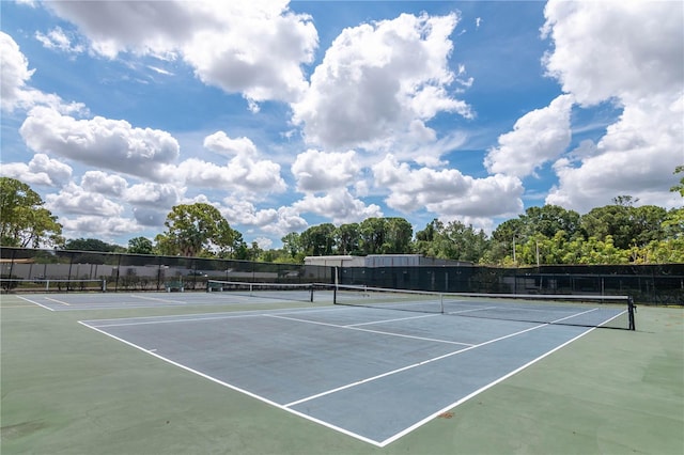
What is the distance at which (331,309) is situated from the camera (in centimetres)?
1769

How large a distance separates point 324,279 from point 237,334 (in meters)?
31.7

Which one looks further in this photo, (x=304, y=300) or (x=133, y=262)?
(x=133, y=262)

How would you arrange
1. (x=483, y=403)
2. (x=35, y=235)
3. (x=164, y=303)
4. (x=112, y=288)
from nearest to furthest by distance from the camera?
(x=483, y=403) < (x=164, y=303) < (x=112, y=288) < (x=35, y=235)

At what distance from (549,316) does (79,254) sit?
28.2m

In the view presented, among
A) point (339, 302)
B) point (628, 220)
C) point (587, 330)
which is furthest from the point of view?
point (628, 220)

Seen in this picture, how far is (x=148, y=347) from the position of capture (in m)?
7.69

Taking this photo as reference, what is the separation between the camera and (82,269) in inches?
967

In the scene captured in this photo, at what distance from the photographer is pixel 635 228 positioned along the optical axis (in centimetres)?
6212

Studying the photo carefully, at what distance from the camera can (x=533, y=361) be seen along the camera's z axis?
283 inches

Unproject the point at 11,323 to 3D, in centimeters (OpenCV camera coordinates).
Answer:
(-943, 273, 1038)

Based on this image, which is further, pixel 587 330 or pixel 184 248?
pixel 184 248

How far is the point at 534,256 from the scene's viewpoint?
148 ft

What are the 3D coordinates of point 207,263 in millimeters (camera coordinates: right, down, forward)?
(-11419, 3048, 31016)

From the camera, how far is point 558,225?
7500 centimetres

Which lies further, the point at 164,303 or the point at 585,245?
the point at 585,245

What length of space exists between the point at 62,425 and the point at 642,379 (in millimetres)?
8319

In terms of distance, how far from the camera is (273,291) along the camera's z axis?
109 feet

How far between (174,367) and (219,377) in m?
1.05

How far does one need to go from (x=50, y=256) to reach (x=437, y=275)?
29.8m

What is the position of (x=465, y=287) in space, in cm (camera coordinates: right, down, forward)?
(1117, 546, 3297)

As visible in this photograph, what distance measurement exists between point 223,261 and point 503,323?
24.6 metres

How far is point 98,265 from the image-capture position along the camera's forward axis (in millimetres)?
25312
